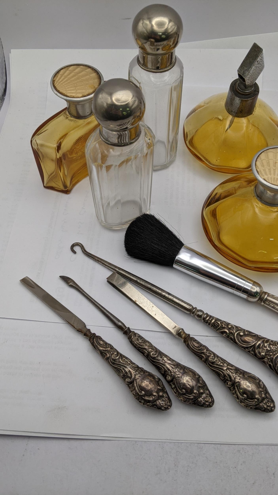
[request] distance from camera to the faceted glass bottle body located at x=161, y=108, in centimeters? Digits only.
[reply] 55.1
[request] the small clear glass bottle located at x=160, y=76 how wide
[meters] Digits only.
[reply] 0.041
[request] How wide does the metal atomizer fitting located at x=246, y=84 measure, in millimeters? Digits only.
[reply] 21
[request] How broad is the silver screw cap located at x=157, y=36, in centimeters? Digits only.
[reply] 3.4
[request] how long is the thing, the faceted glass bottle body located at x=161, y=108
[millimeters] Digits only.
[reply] 92
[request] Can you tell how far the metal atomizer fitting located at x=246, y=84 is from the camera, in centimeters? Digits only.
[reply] 51.4
